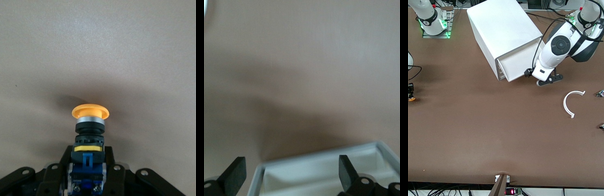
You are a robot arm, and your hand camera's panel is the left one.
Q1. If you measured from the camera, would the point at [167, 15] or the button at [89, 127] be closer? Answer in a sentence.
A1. Measured from the camera, the closer of the point at [167, 15] and the button at [89, 127] is the button at [89, 127].

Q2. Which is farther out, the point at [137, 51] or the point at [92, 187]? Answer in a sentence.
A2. Of the point at [137, 51] and the point at [92, 187], the more remote from the camera is the point at [137, 51].

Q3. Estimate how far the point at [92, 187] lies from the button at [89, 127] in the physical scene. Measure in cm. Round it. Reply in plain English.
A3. Straight-line distance, the button at [89, 127] to the point at [92, 187]: 5 centimetres.

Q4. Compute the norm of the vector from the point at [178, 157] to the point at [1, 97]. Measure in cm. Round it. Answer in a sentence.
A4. The point at [1, 97] lies at a distance from the point at [178, 157] of about 22 centimetres.

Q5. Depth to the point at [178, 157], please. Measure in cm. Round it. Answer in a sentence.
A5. Seen from the camera, the point at [178, 157] lies at a depth of 19 centimetres.

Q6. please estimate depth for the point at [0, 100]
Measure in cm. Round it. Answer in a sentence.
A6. From the viewpoint of this photo, the point at [0, 100] is 18 centimetres away.

